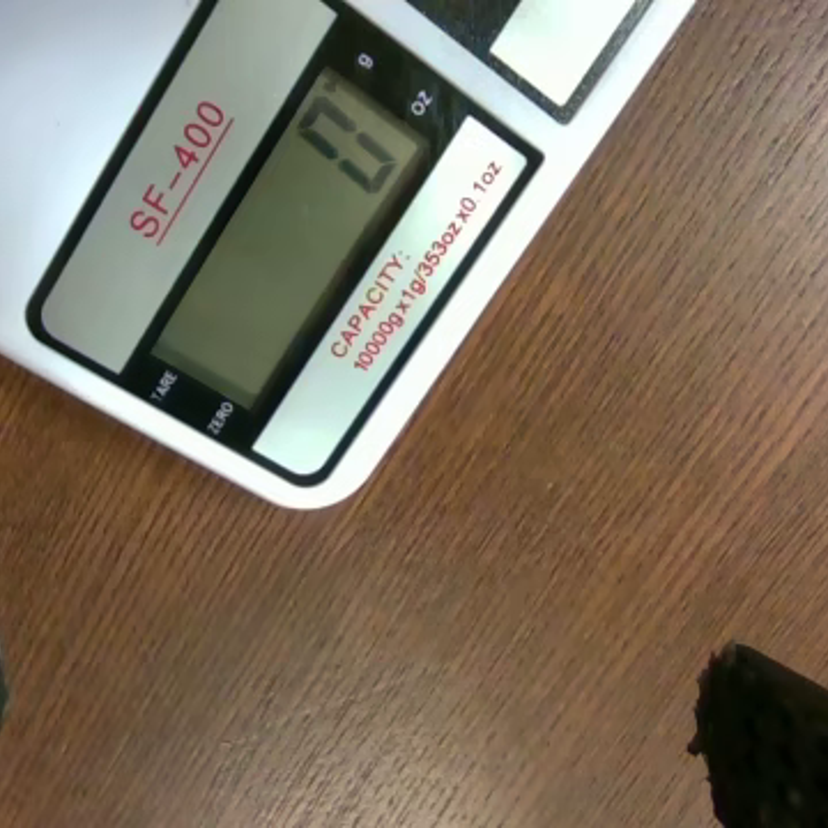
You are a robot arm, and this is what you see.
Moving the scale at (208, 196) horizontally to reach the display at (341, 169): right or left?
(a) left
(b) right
b
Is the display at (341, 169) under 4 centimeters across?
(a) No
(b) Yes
b
